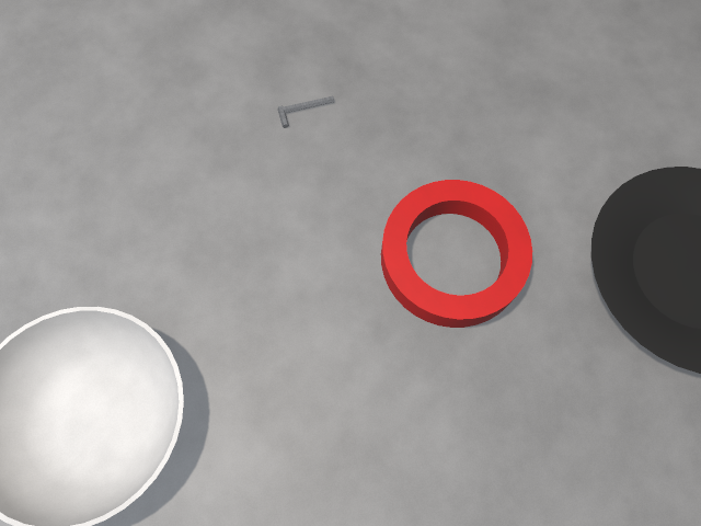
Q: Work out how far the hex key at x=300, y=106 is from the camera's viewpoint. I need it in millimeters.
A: 500mm.
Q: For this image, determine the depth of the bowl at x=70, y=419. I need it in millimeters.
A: I'd say 411mm.
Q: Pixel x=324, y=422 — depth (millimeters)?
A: Pixel x=324, y=422 sits about 414mm away.
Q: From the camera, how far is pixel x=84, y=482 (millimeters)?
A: That's 393mm.
